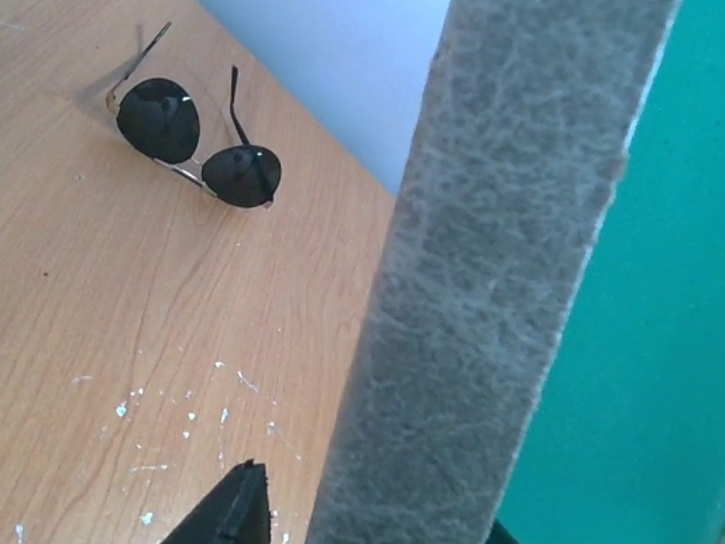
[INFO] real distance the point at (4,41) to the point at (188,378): 24.6 cm
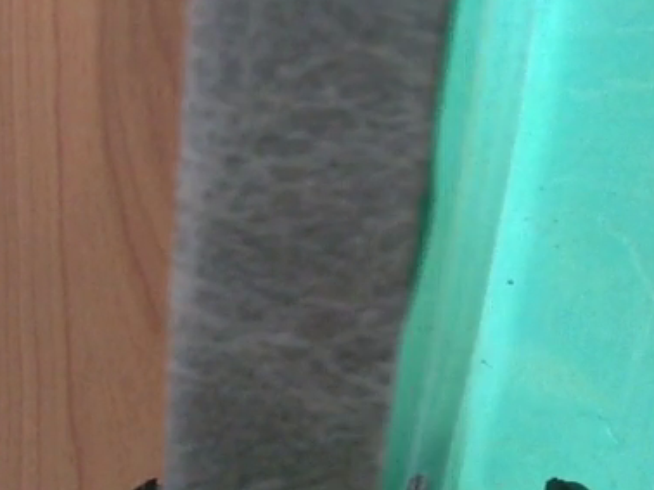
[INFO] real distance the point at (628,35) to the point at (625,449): 7.0 cm
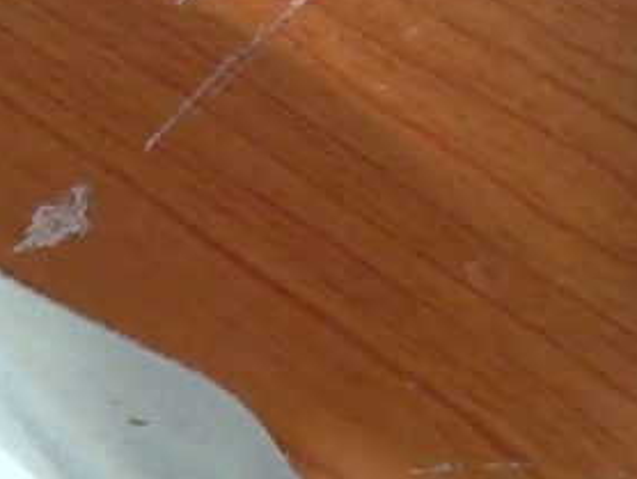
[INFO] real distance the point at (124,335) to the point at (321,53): 4.7 cm
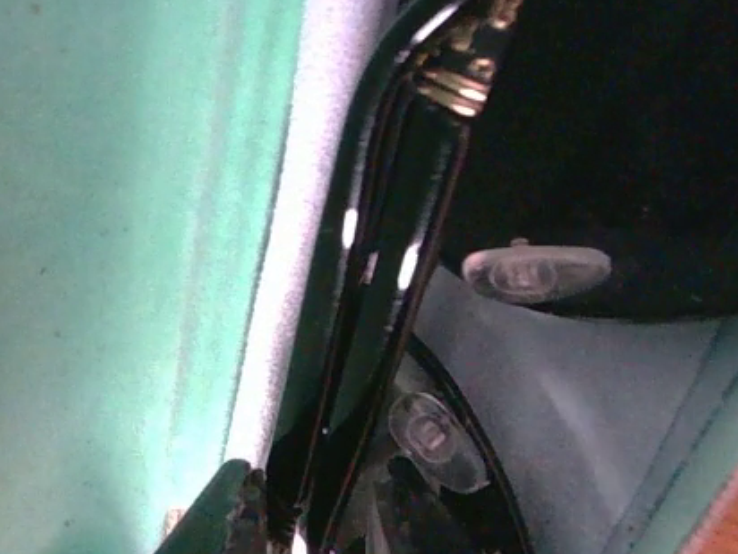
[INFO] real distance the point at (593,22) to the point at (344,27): 2.7 cm
